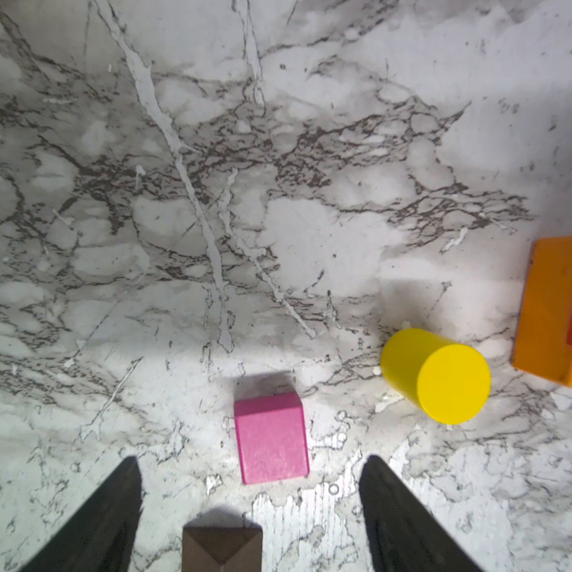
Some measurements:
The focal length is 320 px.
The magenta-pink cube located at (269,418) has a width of three centimetres.
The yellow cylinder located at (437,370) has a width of three centimetres.
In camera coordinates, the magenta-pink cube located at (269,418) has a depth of fourteen centimetres.
